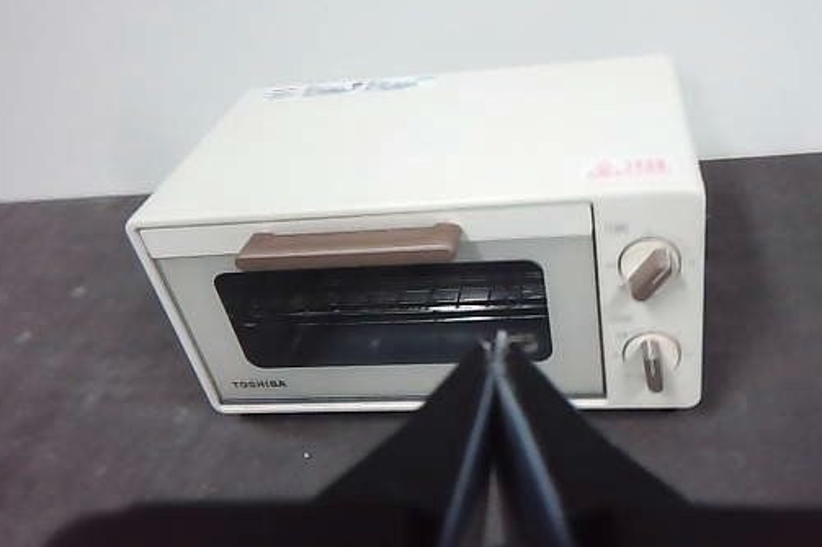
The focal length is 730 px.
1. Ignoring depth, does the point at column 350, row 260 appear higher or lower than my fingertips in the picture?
higher
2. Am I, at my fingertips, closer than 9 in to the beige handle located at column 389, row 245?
no
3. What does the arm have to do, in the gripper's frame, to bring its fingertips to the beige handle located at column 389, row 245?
2.4 in left, 3.8 in down, 10.8 in forward
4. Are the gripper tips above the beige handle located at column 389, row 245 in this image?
no
